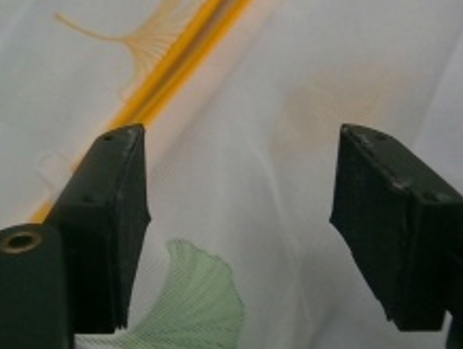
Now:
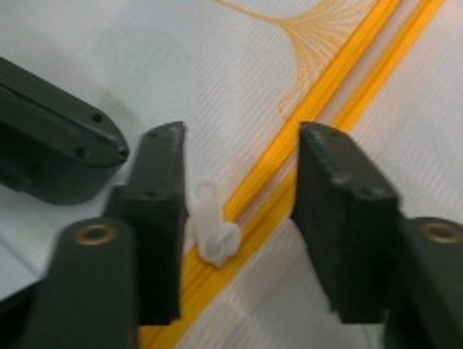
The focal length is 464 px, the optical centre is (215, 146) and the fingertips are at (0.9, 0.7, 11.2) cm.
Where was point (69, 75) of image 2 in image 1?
out of view
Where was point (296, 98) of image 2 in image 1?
[134, 87]
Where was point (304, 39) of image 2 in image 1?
[141, 43]
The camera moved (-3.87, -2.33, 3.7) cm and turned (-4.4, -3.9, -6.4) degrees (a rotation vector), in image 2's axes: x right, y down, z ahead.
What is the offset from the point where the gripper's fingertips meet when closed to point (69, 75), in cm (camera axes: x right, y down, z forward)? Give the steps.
In image 1: out of view, so can't triangulate
Estimated depth ≈ 14.5 cm
Right of the camera = (x - centre x) × depth / focal length = (69 - 215) × 14.5 / 464 = -4.6 cm
Down from the camera = (y - centre y) × depth / focal length = (75 - 146) × 14.5 / 464 = -2.2 cm
From the fingertips = (right, down, depth) - fingertips = (-4.6, -2.2, 14.5) - (0.9, 0.7, 11.2) = (-5.5, -2.9, 3.3) cm
If I closed now, would that point be between the fingertips? no
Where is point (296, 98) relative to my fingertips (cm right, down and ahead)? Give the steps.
In image 1: (134, 87)
Lens distortion: small
Corrected for the turn = (134, 87) rotated by (4.4, 3.9, 6.4) degrees = (174, 44)
Parallax in x = 174 - 296 = -122 px
Pixels from centre = 174 - 215 = -41 px
Depth = (focal length × move right - pixels from centre × move ahead) / parallax = (464 × (-3.87) - (-41) × 3.7) / (-122) = (-1795.68 - (-151.7)) / (-122) = -1643.98 / (-122) = 13.5 cm
Right of the camera = (x - centre x) × depth / focal length = (296 - 215) × 13.5 / 464 = 2.4 cm
Down from the camera = (y - centre y) × depth / focal length = (98 - 146) × 13.5 / 464 = -1.4 cm
From the fingertips = (right, down, depth) - fingertips = (2.4, -1.4, 13.5) - (0.9, 0.7, 11.2) = (1.5, -2.1, 2.3) cm
If I closed now, would that point be between the fingertips? no
